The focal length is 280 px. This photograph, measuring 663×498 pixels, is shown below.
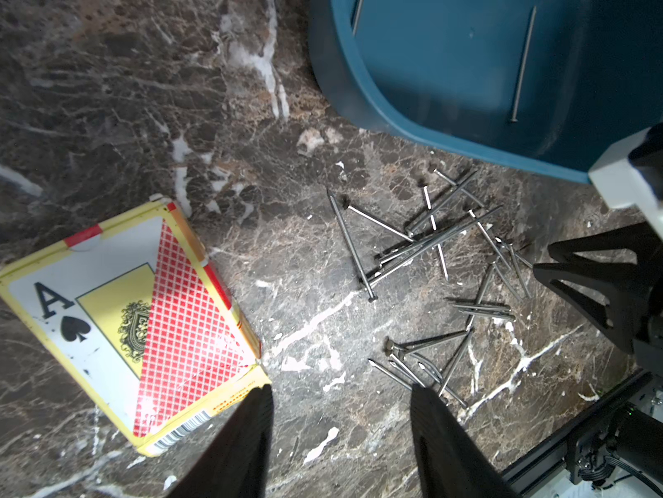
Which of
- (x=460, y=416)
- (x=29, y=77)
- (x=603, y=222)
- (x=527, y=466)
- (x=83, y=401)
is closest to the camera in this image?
(x=29, y=77)

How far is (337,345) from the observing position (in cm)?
19.2

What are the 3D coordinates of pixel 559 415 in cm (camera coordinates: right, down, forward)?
(27.1, 18.4, 32.3)

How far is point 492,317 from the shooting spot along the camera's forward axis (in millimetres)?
248

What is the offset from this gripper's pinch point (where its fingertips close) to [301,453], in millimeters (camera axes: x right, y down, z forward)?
(-24, 84, 101)

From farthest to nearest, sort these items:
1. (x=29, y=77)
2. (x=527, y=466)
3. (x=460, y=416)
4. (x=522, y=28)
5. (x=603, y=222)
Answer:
(x=527, y=466), (x=603, y=222), (x=460, y=416), (x=522, y=28), (x=29, y=77)

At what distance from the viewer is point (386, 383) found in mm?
215

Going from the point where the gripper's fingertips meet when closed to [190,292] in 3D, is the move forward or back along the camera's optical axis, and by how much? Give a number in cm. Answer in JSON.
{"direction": "forward", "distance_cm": 3.9}

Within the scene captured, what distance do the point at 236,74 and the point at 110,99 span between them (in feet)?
0.184

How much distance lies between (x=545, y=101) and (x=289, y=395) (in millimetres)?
289

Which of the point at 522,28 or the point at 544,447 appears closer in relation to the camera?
the point at 522,28

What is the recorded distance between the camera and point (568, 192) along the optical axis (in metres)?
0.258

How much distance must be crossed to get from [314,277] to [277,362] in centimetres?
5.5

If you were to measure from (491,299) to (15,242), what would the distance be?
30.5cm

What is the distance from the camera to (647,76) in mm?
175

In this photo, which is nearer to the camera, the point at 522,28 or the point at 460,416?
the point at 522,28

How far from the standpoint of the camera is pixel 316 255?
0.574 feet

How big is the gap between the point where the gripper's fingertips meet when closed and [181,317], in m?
0.086

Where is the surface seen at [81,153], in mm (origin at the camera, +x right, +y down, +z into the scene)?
(-109, -39, 126)

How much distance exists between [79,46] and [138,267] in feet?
0.294

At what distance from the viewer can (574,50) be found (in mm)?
213

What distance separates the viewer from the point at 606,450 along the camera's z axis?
353 mm

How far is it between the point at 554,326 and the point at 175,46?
384 mm

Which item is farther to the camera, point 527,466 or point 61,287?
point 527,466

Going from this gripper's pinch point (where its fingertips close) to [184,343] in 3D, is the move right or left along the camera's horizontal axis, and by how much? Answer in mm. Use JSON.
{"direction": "left", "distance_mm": 75}

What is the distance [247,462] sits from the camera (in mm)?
76

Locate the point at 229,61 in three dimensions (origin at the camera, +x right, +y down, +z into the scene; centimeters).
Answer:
(-5.1, -8.8, 13.9)
